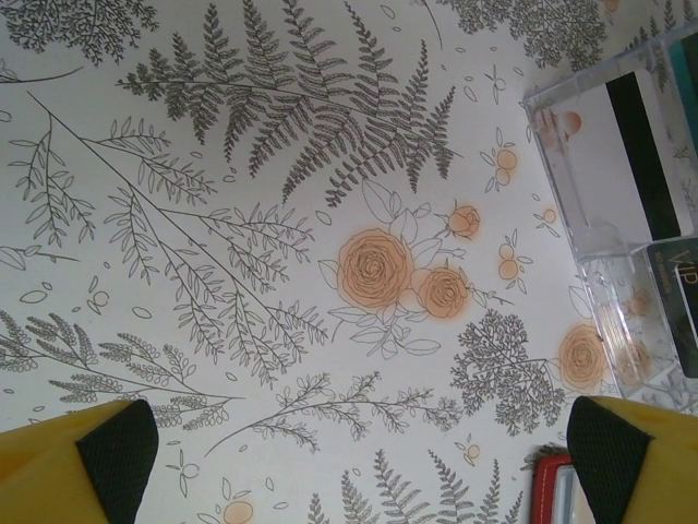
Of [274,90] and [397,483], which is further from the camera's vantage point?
[397,483]

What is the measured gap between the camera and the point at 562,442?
252 mm

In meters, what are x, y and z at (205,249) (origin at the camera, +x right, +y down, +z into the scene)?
(-0.065, -0.006, 0.187)

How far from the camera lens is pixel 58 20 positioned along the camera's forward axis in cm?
16.8

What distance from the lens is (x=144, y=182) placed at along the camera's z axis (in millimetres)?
178

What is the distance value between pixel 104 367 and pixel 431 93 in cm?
20.0

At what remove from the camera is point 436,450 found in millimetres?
225

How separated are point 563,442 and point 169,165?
26.4 centimetres

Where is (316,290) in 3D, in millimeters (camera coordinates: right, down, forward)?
(-17, 13, 203)

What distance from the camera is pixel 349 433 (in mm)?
209

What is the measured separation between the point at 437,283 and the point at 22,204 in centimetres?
18.7

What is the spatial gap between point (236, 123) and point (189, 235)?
0.054 metres

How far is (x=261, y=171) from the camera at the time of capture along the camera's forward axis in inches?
7.63

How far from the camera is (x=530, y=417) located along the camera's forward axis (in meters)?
0.244

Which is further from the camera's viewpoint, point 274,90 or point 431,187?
point 431,187

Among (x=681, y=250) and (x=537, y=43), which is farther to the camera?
(x=537, y=43)

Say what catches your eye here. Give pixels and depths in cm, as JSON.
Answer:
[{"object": "striped card", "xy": [594, 164], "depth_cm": 23.1}, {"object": "rack", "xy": [627, 349], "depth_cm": 26.8}]

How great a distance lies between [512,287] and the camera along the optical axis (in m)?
0.239
